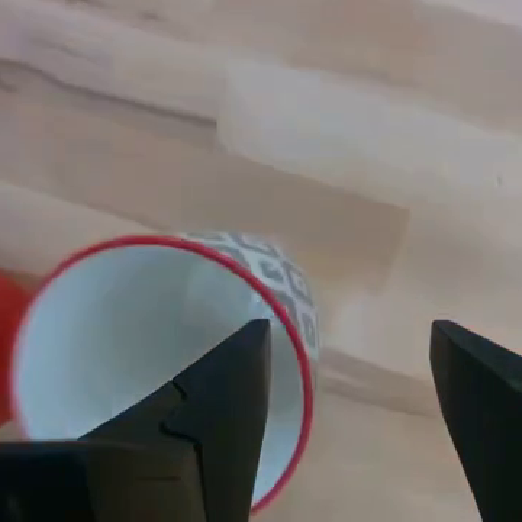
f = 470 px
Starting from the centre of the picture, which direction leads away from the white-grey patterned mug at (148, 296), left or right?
right
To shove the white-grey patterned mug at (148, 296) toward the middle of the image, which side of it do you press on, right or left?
left
